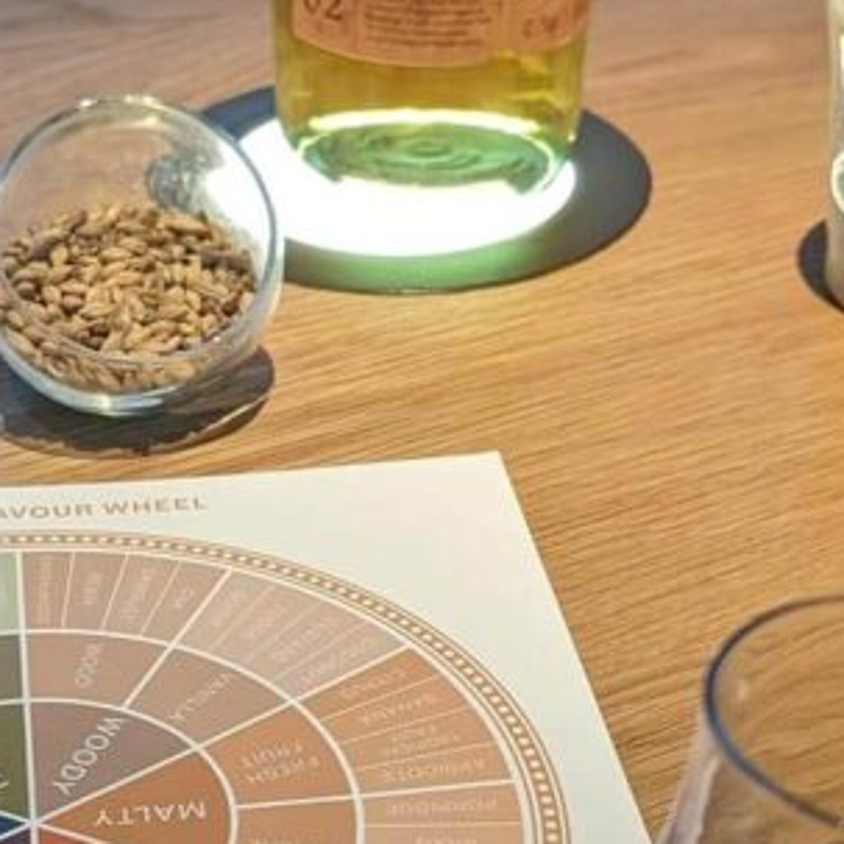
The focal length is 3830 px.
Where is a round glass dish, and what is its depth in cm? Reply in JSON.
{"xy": [129, 188], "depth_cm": 71.9}
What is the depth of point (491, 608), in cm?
62.9
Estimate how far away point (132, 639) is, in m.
0.622
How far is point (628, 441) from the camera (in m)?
0.678
